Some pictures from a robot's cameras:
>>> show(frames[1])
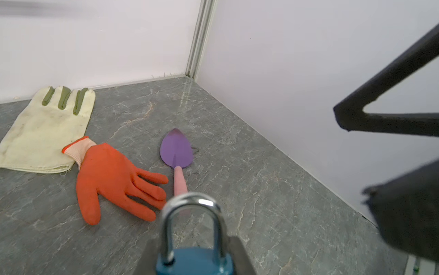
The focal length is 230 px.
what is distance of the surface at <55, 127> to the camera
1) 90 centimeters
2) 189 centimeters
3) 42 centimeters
3) 42 centimeters
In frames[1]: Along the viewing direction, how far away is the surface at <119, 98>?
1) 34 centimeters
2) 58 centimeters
2) 58 centimeters
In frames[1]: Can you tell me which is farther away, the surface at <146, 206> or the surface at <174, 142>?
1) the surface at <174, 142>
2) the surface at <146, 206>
1) the surface at <174, 142>
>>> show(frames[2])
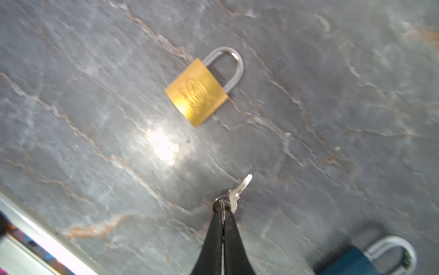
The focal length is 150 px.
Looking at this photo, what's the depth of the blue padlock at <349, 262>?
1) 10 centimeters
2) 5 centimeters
1) 10 centimeters
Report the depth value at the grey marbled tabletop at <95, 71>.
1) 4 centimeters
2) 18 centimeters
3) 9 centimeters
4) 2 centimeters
3) 9 centimeters
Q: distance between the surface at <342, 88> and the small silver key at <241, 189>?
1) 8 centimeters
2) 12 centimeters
1) 8 centimeters
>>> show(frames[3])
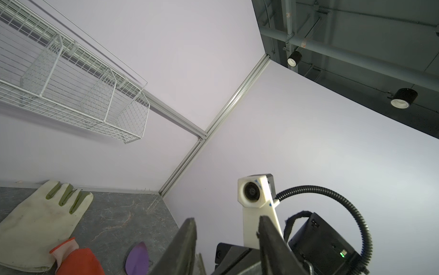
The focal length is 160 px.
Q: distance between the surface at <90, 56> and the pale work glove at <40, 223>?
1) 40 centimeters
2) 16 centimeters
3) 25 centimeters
1) 40 centimeters
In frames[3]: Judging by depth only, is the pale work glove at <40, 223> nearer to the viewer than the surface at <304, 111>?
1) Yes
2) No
1) Yes
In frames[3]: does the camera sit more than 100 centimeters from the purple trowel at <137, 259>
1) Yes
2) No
2) No
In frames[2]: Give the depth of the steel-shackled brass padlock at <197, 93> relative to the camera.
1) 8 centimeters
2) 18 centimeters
1) 8 centimeters
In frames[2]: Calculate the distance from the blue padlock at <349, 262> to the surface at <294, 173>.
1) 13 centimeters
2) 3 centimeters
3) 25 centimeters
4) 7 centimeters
4) 7 centimeters
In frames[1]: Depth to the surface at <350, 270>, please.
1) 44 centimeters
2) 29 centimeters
1) 44 centimeters
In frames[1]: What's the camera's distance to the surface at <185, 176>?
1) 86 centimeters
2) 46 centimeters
2) 46 centimeters
